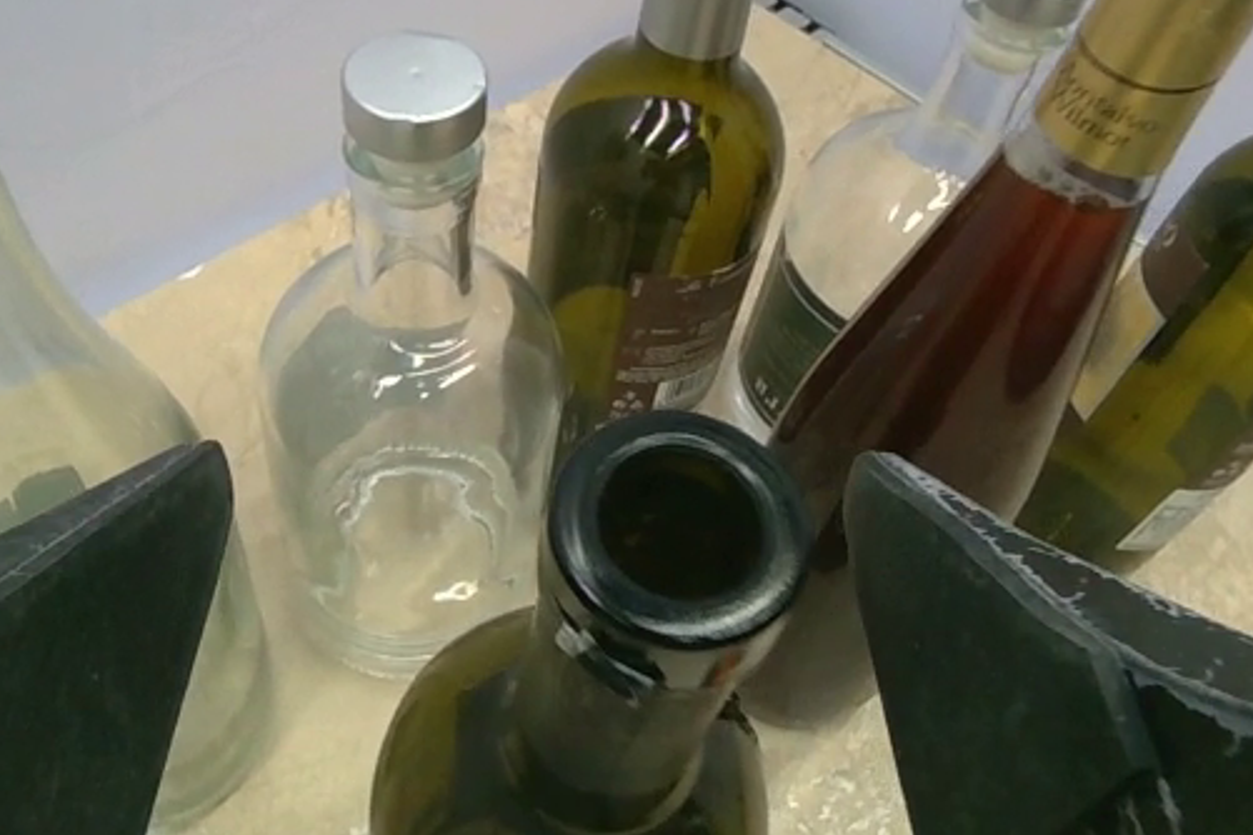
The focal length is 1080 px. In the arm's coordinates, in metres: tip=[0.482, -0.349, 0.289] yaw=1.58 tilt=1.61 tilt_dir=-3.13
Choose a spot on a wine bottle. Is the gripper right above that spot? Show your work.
Wine bottle: at (659, 151)
Going straight down, the gripper lands at: (516, 653)
Gap right in the picture ≈ 0.032 m
Gap up in the picture ≈ 0.156 m
Picture right, in the arm's axes = (cos(yaw), sin(yaw)) = (cos(1.58), sin(1.58)) = (-0.009, 1.000)
Picture up, in the arm's axes = (-sin(yaw), cos(yaw)) = (-1.000, -0.009)
Move = gap right * picture right + gap up * picture up = 0.032 * (-0.009, 1.000) + 0.156 * (-1.000, -0.009) = (-0.156, 0.031) m
New position = tip + move = (0.482, -0.349) + (-0.156, 0.031) = (0.326, -0.318) m
Length of the move = sqrt((-0.156)^2 + 0.031^2) = 0.159 m
Lined up (within 0.02 m)? 0.159 >= 0.02, so no
